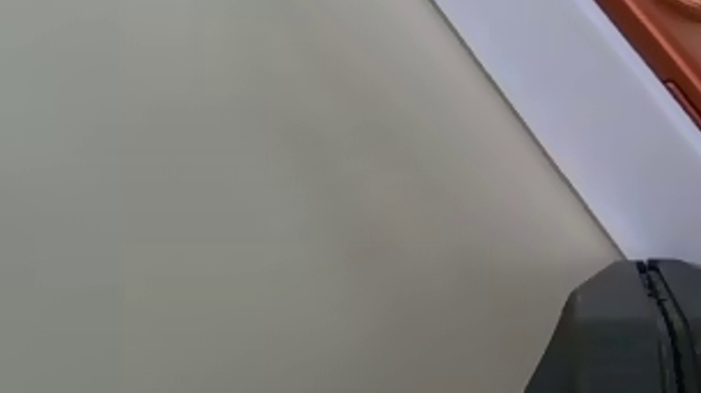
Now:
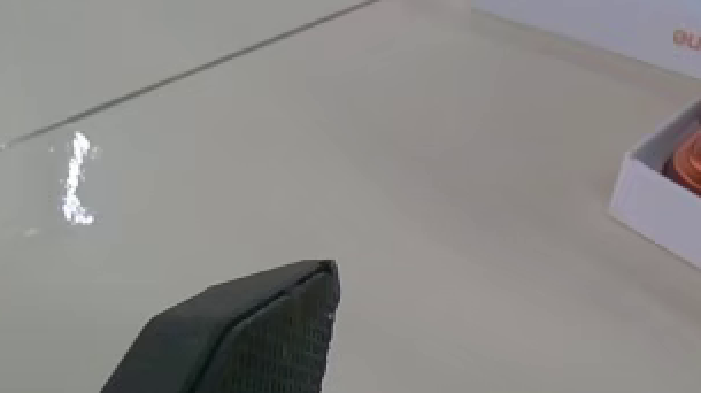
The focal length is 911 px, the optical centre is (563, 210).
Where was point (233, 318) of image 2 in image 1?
on the gripper
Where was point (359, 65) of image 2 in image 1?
out of view
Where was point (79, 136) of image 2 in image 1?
out of view
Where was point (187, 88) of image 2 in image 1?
out of view
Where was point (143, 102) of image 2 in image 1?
out of view
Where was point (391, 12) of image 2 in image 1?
out of view
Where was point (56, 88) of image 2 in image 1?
out of view
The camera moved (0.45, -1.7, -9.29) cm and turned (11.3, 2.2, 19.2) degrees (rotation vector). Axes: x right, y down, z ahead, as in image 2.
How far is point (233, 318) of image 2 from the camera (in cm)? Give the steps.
Match in image 1: it moves with the camera, so can't triangulate
Estimated depth ≈ 7.7 cm
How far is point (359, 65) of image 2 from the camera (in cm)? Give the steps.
Match in image 1: out of view, so can't triangulate
Estimated depth ≈ 28.5 cm
